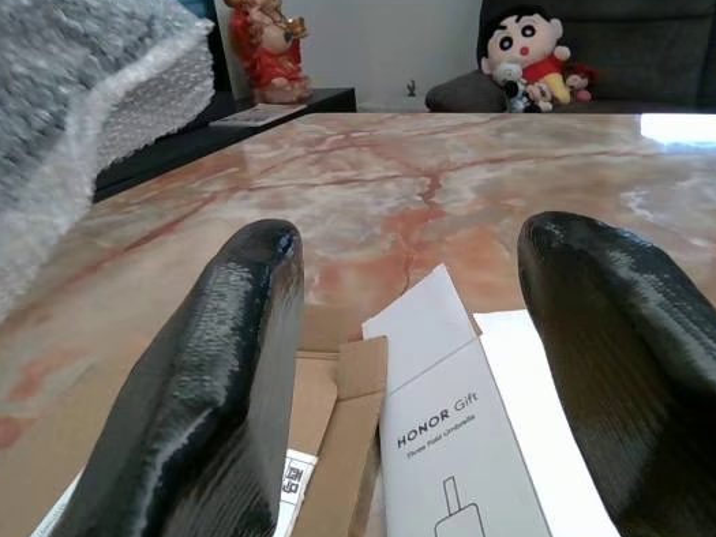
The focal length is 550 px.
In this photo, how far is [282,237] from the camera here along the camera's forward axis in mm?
84

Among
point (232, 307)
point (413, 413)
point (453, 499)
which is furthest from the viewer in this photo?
point (413, 413)

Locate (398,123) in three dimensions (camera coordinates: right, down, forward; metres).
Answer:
(0.057, -0.208, 0.797)

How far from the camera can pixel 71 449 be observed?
0.24 m

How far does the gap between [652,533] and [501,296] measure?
0.28 meters

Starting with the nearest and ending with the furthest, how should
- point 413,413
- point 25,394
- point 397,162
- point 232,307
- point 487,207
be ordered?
point 232,307 → point 413,413 → point 25,394 → point 487,207 → point 397,162

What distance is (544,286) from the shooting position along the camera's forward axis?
89mm

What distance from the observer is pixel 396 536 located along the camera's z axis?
7.62 inches

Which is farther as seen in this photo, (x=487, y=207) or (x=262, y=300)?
(x=487, y=207)

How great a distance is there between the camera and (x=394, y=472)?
0.22 m

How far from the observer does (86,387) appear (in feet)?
0.91

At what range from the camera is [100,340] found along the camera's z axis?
349 millimetres

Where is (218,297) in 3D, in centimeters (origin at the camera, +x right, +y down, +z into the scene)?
(-1.7, 0.4, 6.6)

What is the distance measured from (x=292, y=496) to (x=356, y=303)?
157mm

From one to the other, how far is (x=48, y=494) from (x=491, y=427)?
0.18 m

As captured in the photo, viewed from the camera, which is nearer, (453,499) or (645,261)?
(645,261)

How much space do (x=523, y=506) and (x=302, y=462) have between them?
0.308 feet

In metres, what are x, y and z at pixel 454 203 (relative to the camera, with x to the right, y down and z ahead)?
(0.085, -0.057, 0.490)

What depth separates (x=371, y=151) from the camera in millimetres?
674

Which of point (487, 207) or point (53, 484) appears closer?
point (53, 484)

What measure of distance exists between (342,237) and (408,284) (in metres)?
0.10

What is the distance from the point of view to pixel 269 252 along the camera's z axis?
7.6cm

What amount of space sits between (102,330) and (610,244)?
0.35 meters
